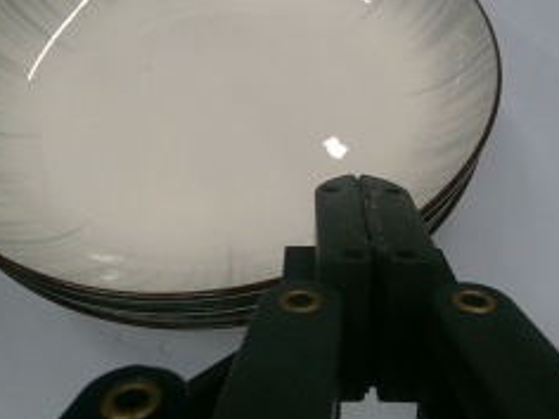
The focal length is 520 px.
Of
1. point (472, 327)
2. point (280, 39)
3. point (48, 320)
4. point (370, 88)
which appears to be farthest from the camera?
point (280, 39)

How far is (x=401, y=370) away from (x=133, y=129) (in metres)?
0.151

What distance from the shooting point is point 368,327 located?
79 millimetres

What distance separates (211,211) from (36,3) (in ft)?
0.366

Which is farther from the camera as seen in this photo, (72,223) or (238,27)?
(238,27)

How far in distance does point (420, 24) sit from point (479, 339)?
158mm

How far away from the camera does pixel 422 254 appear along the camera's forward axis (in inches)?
2.98

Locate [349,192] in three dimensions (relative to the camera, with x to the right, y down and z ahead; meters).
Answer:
(0.014, -0.003, 0.104)

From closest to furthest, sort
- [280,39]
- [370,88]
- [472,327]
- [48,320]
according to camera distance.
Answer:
[472,327] < [48,320] < [370,88] < [280,39]

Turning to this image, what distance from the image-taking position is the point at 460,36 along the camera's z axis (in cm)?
17.6

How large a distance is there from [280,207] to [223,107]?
51mm

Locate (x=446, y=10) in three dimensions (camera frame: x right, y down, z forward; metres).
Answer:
(0.061, -0.072, 0.182)

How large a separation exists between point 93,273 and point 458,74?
0.443ft

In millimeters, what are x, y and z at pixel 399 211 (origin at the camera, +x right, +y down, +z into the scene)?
(22, 0, 92)

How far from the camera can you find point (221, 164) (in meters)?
0.187

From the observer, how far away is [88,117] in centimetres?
20.0

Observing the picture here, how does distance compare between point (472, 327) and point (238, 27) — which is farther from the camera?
point (238, 27)

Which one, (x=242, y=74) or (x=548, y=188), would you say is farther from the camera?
(x=242, y=74)

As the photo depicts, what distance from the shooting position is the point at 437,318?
6.6 centimetres

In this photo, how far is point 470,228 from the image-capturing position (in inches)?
6.95

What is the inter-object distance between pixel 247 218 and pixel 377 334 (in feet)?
0.329

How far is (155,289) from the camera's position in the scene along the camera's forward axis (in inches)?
6.12

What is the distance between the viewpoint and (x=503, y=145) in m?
0.197
